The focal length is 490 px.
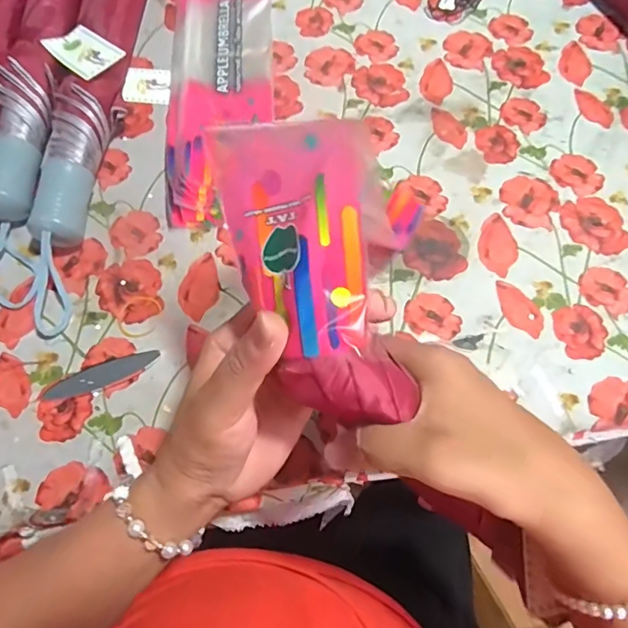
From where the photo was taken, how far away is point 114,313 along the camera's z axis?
0.36 meters

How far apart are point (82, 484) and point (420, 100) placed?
1.336 feet

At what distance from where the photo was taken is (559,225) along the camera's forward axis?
1.282ft

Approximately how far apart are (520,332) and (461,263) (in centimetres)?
6.6

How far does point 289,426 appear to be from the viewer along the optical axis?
0.26 metres

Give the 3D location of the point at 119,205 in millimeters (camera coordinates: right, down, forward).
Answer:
(-158, -88, 392)

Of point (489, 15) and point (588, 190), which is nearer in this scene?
point (588, 190)

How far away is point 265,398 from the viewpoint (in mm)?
252

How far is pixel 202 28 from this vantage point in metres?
0.46

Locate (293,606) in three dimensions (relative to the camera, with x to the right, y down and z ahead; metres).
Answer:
(-0.013, 0.186, 0.311)

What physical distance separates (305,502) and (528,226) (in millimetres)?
273

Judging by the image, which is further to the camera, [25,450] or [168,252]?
[168,252]

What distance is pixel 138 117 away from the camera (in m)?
0.43

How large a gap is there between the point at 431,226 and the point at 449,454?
226 millimetres

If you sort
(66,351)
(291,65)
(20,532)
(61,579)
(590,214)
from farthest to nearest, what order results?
(291,65) → (590,214) → (66,351) → (20,532) → (61,579)

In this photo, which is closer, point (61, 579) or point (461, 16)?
point (61, 579)

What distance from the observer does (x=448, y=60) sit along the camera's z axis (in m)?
0.46

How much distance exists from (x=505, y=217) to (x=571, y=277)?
0.07 m

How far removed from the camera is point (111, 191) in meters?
0.40

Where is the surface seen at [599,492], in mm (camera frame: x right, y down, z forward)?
(121, 75, 211)

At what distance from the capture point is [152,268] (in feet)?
1.22

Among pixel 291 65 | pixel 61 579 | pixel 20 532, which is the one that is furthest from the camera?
pixel 291 65

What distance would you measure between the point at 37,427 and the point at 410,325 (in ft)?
0.87
